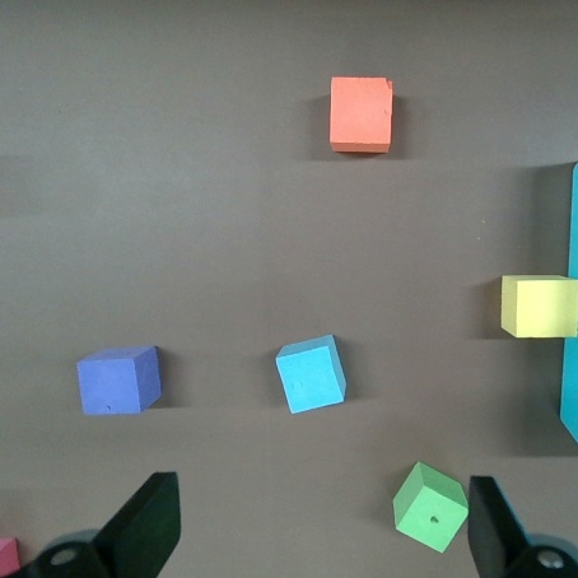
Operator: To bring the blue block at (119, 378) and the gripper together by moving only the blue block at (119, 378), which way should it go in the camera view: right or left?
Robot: right
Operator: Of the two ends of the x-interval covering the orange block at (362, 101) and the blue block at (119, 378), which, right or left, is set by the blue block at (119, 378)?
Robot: left
